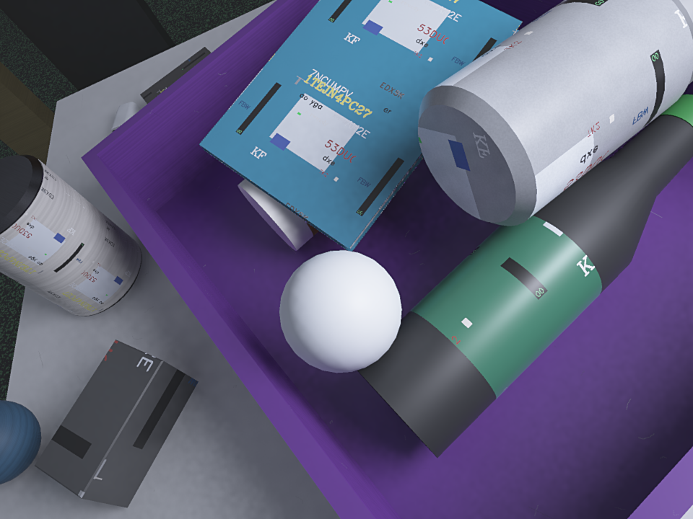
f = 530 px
[INFO] the box near column 117, row 426 depth value: 30 cm.
[INFO] estimated depth of the ball near column 340, row 311: 22 cm.
[INFO] lens-to-bottle near column 525, row 287 distance: 25 cm.
